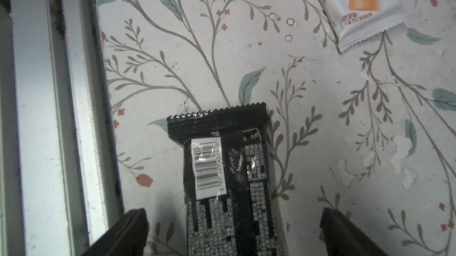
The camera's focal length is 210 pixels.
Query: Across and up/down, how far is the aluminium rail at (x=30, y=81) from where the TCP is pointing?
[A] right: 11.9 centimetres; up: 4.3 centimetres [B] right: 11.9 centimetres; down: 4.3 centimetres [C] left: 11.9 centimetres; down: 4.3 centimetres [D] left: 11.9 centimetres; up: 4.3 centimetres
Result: [D]
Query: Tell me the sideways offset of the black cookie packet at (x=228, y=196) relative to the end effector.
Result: left: 0.3 centimetres
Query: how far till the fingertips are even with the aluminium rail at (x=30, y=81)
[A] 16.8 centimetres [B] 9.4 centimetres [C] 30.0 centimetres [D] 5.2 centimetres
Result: [D]
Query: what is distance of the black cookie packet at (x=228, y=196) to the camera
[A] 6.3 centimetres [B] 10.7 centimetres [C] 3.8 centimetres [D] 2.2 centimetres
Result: [B]
